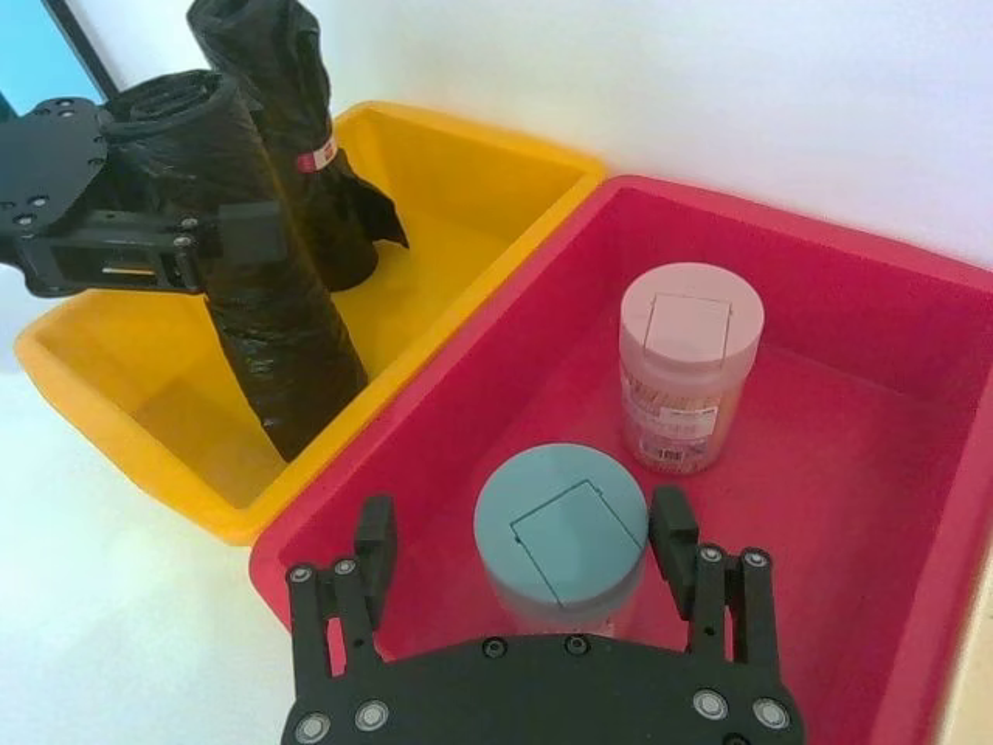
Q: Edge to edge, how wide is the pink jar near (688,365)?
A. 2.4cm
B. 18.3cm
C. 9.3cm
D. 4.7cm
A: D
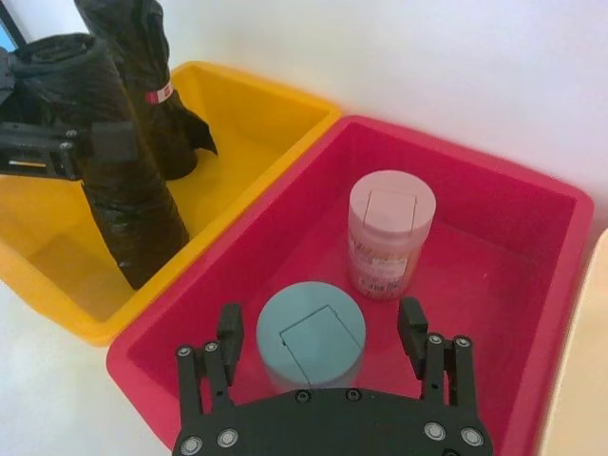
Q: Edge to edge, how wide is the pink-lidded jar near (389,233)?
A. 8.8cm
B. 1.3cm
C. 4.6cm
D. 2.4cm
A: C
